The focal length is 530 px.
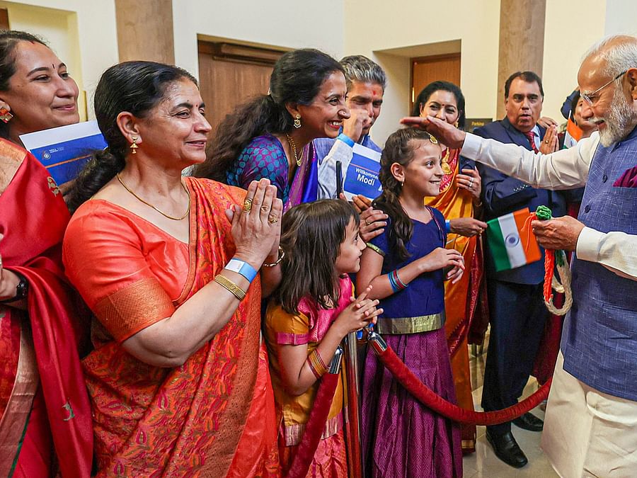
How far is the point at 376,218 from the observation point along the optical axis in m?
1.90

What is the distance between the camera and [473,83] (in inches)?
224

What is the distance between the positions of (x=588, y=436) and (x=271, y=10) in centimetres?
498

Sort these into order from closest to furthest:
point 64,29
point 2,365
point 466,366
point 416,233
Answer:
point 2,365, point 416,233, point 466,366, point 64,29

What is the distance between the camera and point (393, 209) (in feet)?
6.48

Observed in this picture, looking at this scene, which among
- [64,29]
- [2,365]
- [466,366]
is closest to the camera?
[2,365]

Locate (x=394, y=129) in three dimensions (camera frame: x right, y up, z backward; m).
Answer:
(0.96, 1.39, -6.68)

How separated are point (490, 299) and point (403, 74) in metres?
4.82

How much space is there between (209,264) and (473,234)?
1441 mm

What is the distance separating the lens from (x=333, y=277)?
1.62 m

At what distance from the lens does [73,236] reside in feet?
3.65

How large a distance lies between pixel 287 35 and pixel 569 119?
330 cm

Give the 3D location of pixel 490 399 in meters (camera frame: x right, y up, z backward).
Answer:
(0.80, -0.74, -2.44)

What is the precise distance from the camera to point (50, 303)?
1138 mm

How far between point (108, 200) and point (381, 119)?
223 inches

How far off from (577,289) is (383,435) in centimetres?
86

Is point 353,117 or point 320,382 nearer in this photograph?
point 320,382

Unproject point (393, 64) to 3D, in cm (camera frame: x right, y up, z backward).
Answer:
(94, 218, -657)

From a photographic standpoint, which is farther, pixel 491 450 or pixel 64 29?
pixel 64 29

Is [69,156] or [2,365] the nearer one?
[2,365]

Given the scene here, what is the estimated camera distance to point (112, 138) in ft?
4.17

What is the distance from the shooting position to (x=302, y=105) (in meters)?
1.75

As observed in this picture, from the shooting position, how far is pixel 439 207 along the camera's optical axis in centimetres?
259
